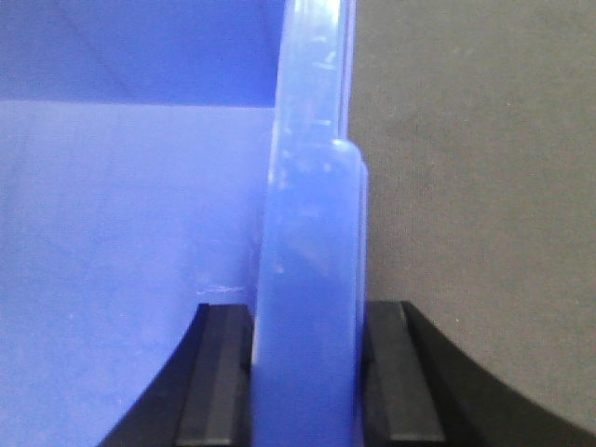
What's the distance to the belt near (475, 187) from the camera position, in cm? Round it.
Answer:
Approximately 48 cm.
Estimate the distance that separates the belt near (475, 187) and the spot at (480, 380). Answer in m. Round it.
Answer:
Around 0.43 m.
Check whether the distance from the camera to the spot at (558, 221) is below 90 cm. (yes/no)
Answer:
Yes.
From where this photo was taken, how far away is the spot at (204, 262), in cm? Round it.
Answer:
28 cm or so.
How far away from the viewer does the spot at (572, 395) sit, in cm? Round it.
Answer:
Depth: 38 cm.
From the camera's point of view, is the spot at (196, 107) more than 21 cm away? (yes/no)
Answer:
Yes.
